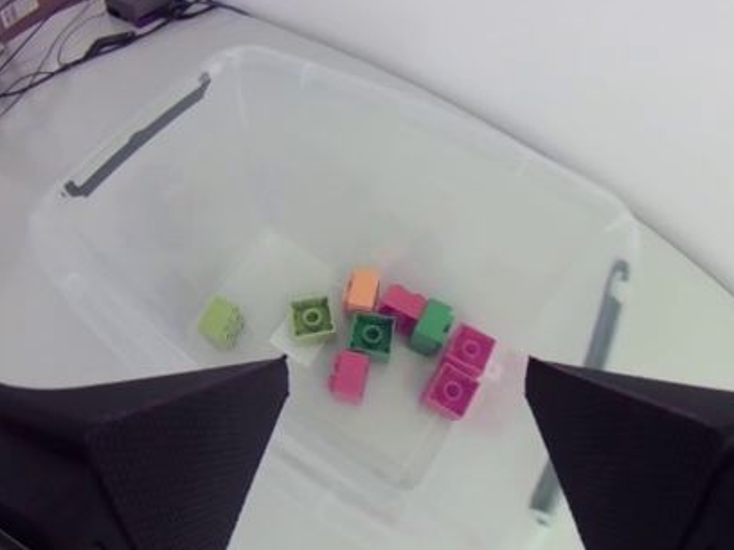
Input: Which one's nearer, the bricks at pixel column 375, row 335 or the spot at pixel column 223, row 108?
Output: the spot at pixel column 223, row 108
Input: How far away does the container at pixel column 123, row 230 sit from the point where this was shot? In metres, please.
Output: 0.239 metres
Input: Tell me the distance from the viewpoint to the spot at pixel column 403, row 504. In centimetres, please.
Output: 26.2 centimetres
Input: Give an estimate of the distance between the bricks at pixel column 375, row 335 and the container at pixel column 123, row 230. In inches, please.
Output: 7.8 inches
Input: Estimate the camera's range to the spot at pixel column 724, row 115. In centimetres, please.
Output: 25.4 centimetres
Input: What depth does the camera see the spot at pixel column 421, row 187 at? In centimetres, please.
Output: 24.1 centimetres
